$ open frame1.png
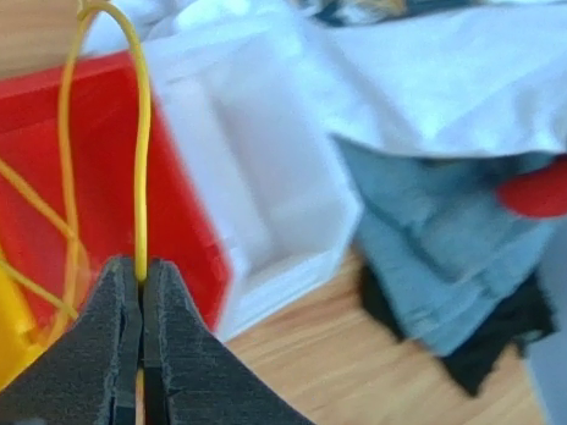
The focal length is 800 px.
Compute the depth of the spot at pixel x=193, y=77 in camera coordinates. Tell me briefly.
About 556mm from the camera.
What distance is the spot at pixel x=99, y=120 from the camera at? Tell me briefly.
It's 460mm away.
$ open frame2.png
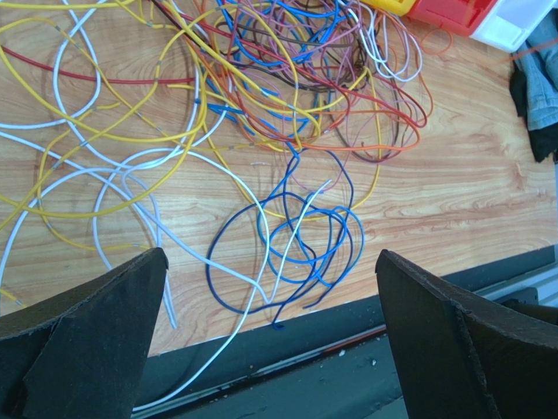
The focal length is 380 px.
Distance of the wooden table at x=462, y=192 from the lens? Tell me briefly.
The wooden table at x=462, y=192 sits about 457mm away.
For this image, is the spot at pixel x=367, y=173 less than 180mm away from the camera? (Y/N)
N
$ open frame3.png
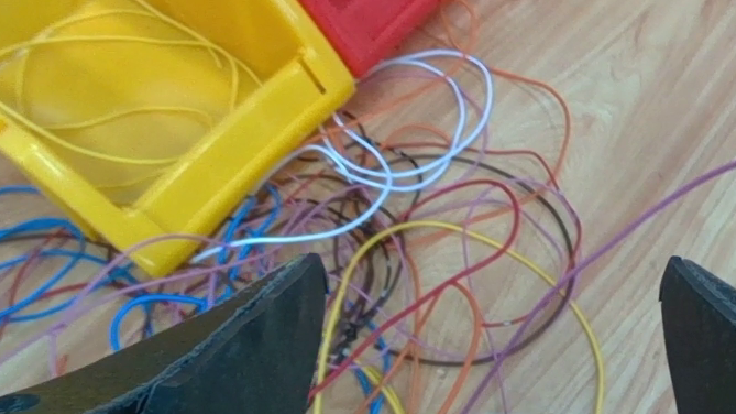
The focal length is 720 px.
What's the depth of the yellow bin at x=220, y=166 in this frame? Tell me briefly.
The depth is 301mm.
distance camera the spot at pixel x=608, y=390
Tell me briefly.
The depth is 279mm.
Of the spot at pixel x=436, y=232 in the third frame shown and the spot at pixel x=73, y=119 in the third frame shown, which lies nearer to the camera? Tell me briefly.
The spot at pixel x=436, y=232 in the third frame shown is closer to the camera.
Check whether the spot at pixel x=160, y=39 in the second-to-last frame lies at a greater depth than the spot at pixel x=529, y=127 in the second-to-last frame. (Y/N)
N
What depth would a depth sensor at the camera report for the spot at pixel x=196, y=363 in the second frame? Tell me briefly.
250mm or so.
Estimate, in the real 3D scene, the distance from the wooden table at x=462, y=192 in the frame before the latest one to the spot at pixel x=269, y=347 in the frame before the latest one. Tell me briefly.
That's roughly 312mm.
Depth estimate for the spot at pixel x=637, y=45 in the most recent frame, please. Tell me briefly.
The depth is 362mm.
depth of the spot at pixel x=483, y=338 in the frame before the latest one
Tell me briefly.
Estimated at 75mm.
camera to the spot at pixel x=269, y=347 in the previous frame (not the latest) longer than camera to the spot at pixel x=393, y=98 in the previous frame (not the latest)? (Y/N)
N
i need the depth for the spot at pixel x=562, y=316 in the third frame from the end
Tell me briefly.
761mm, roughly.
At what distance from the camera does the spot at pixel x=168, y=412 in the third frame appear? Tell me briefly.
Somewhere near 85mm.
